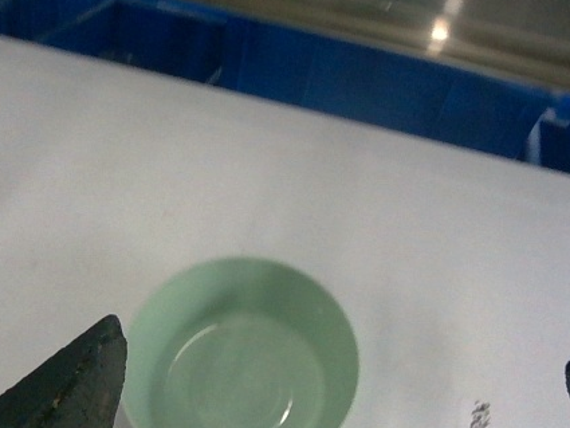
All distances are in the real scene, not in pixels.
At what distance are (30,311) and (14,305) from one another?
12mm

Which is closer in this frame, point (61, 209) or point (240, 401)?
point (240, 401)

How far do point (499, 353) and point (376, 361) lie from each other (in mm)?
83

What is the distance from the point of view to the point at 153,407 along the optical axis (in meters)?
0.29

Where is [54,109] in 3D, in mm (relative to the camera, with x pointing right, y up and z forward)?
(-195, 89, 460)

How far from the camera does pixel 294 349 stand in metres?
0.33

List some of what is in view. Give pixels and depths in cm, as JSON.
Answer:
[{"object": "green bowl", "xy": [240, 368], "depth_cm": 31.9}]

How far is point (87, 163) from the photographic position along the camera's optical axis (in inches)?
16.64

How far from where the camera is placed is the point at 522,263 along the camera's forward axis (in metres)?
0.40

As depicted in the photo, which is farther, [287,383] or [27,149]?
[27,149]

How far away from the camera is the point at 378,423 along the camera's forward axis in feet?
0.99

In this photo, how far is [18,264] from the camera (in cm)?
35.6

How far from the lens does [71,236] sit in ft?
1.23

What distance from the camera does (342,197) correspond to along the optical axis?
0.42 meters

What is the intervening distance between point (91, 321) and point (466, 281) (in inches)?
9.93

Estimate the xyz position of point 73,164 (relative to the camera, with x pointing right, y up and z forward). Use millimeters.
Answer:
(-163, 38, 420)

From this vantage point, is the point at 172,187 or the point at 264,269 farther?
the point at 172,187

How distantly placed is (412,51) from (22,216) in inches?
12.24
